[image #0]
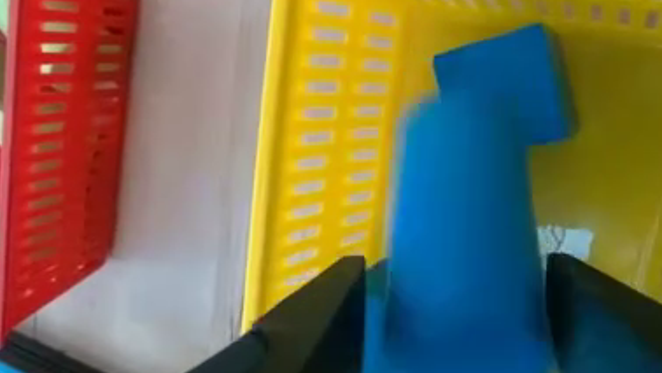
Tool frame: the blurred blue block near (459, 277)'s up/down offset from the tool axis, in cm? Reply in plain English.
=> The vertical component of the blurred blue block near (459, 277)'s offset from the gripper axis, in the wrist image, is 0.7 centimeters up.
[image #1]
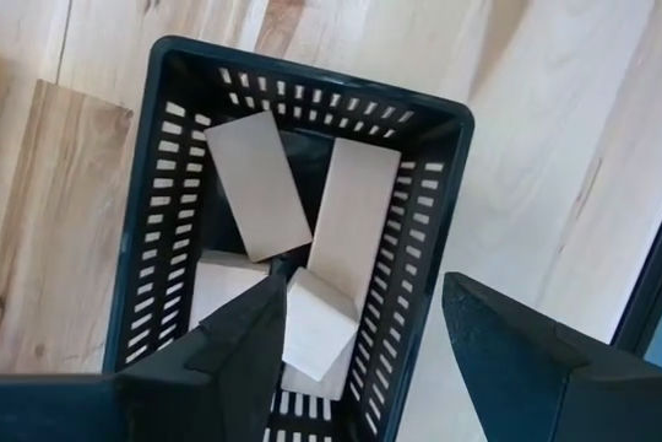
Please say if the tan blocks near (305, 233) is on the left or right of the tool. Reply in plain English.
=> In the photo, the tan blocks near (305, 233) are found to the left of the gripper.
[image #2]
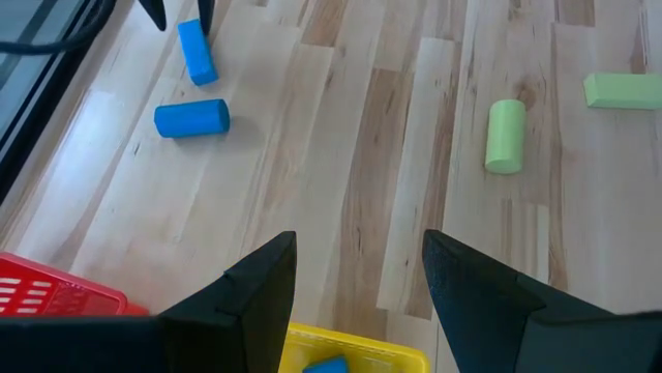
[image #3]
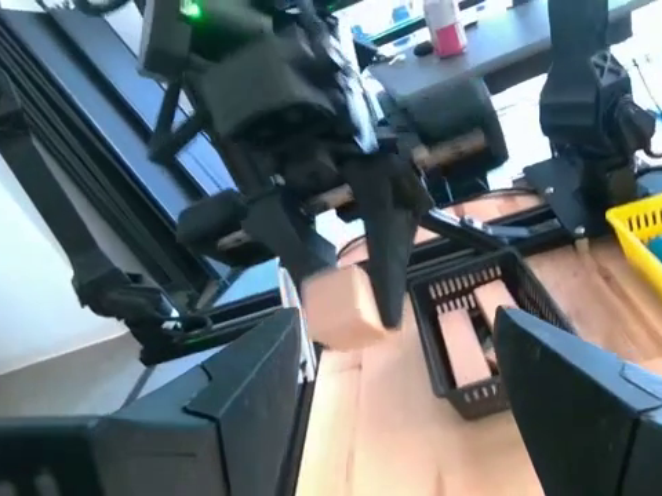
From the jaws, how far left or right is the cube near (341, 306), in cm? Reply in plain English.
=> The horizontal offset in the image from the tool tip to the cube near (341, 306) is 1.9 centimeters left.
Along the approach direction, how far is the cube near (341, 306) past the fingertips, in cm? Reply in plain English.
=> The fingertips would draw level with the cube near (341, 306) after a forward move of 8.3 centimeters.
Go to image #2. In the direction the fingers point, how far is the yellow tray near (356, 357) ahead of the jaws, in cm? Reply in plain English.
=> Measured along the approach axis, the fingertips are short of the yellow tray near (356, 357) by 10.1 centimeters.
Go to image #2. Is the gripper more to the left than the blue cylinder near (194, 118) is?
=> nope
